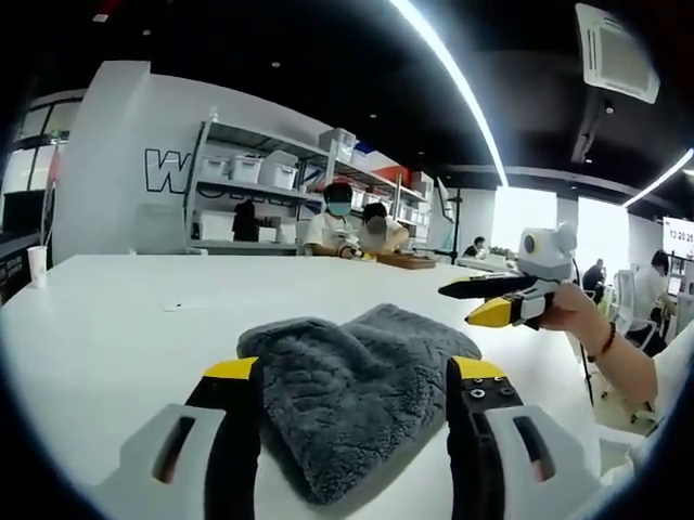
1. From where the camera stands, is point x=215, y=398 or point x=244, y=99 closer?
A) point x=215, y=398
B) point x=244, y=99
A)
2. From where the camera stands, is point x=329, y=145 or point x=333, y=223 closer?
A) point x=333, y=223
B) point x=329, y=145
A)
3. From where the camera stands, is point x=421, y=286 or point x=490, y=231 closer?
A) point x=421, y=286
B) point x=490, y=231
A)
